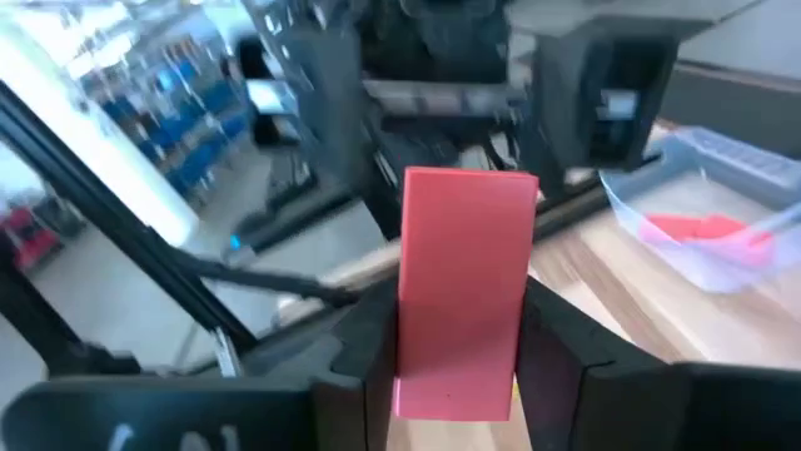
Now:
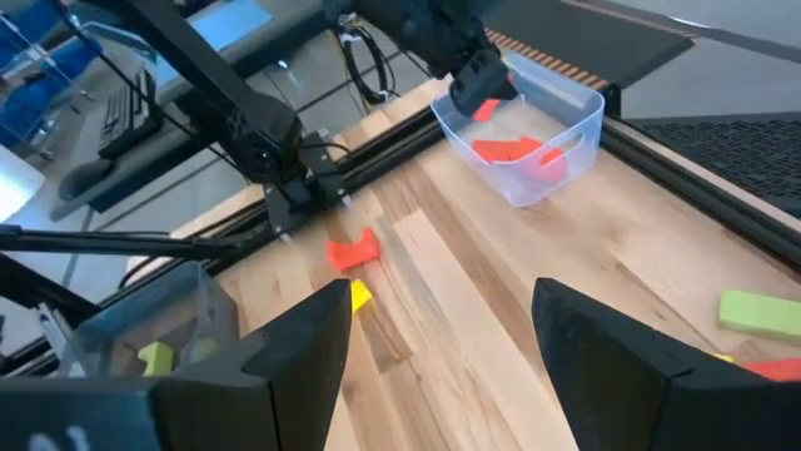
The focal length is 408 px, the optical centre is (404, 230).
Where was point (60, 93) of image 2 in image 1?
[221, 151]
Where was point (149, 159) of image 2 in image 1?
[305, 211]
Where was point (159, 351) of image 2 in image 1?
hidden
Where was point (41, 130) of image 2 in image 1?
[203, 180]
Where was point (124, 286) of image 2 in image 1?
[278, 324]
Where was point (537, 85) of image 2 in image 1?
[721, 160]
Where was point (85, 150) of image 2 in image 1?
[249, 200]
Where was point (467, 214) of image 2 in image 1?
[643, 294]
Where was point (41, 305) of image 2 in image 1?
[220, 332]
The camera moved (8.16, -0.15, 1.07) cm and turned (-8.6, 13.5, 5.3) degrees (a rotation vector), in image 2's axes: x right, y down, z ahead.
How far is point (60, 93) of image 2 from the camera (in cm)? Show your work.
In image 1: (221, 151)
Lens distortion: small
Corrected for the turn = (221, 151) rotated by (8.6, -13.5, -5.3) degrees = (66, 93)
Disparity in x = 66 - 60 = 6 px, too small to triangulate
Estimated depth ≈ 453.0 cm
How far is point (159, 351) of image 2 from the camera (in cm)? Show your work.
In image 1: hidden, so can't triangulate
Estimated depth ≈ 51.2 cm
